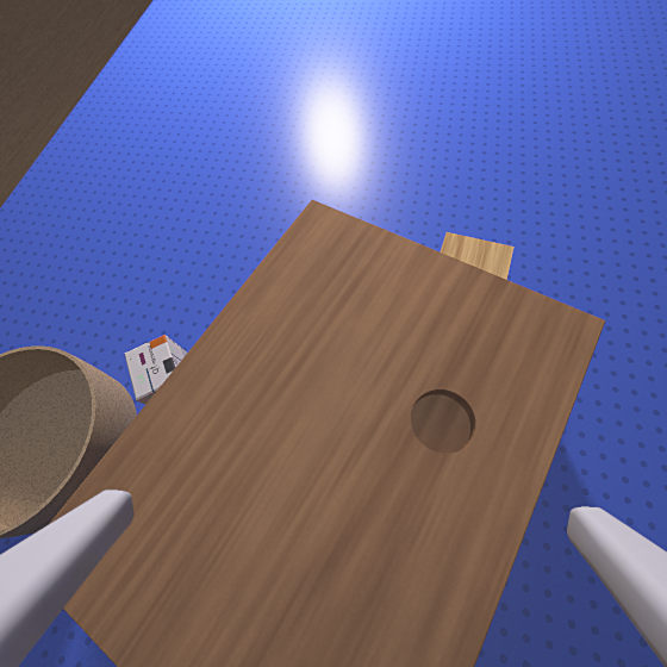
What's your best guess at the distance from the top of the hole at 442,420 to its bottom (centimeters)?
0.8

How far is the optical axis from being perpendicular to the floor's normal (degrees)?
65

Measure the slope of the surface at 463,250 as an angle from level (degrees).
0

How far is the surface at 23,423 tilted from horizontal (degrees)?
0

